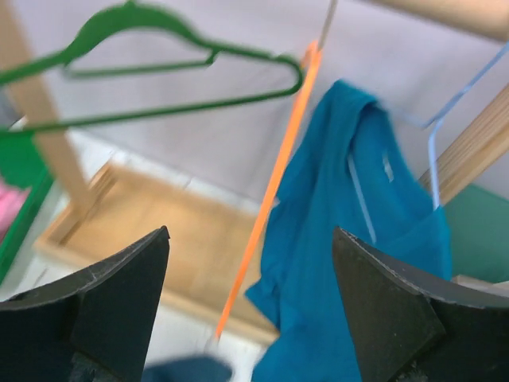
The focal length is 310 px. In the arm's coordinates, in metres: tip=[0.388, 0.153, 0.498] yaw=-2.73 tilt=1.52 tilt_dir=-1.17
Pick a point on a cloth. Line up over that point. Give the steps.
Cloth: pixel (296, 292)
Going straight down, the gripper lands at: (205, 375)
Offset right in the image ≈ 0.142 m
Offset up in the image ≈ 0.116 m
Image right, in the arm's axes = (cos(yaw), sin(yaw)) = (cos(-2.73), sin(-2.73)) = (-0.916, -0.400)
Image up, in the arm's axes = (-sin(yaw), cos(yaw)) = (0.400, -0.916)
Move = offset right × image right + offset up × image up = 0.142 × (-0.916, -0.400) + 0.116 × (0.400, -0.916) = (-0.084, -0.163) m
Target = tip + move = (0.388, 0.153) + (-0.084, -0.163) = (0.304, -0.010) m
Length of the move = √((-0.084)² + (-0.163)²) = 0.183 m
Lined up before the move (within 0.02 m)? 0.183 ≥ 0.02, so no
